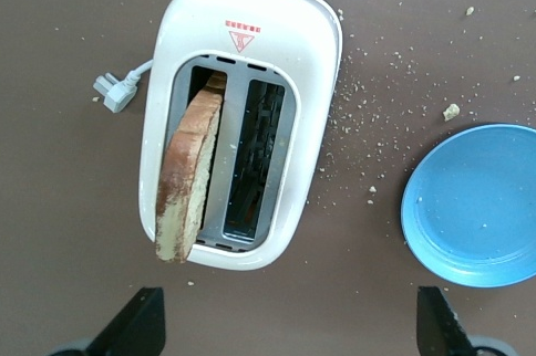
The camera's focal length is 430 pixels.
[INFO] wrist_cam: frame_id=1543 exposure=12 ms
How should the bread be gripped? Gently, so it isn't crushed
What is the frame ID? The frame ID is 1543.
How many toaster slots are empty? One
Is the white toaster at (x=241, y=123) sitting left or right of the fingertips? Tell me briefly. Left!
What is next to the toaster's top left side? A white power plug
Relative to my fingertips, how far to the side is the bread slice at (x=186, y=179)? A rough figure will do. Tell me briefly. Looks like 66 millimetres left.
